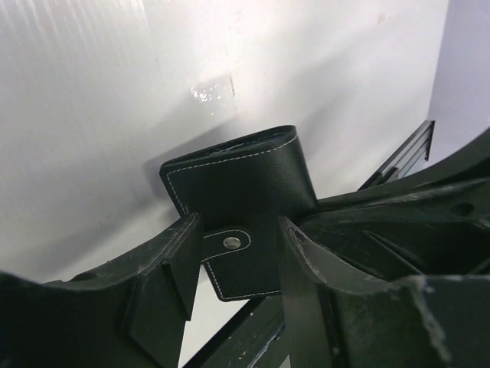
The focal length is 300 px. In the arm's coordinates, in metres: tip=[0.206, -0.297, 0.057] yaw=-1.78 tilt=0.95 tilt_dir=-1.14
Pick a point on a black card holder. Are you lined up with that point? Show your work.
Black card holder: at (243, 182)
Going straight down, the gripper lands at: (216, 209)
Gap right in the picture ~ 0.009 m
Gap up in the picture ~ 0.016 m
Picture right, in the arm's axes = (cos(yaw), sin(yaw)) = (cos(-1.78), sin(-1.78)) = (-0.208, -0.978)
Picture up, in the arm's axes = (-sin(yaw), cos(yaw)) = (0.978, -0.208)
Move = gap right * picture right + gap up * picture up = 0.009 * (-0.208, -0.978) + 0.016 * (0.978, -0.208) = (0.014, -0.012) m
Goal = tip + move = (0.206, -0.297) + (0.014, -0.012) = (0.220, -0.309) m
Length of the move = sqrt(0.014**2 + (-0.012)**2) = 0.018 m
Lined up (within 0.02 m)? 0.018 < 0.02, so yes
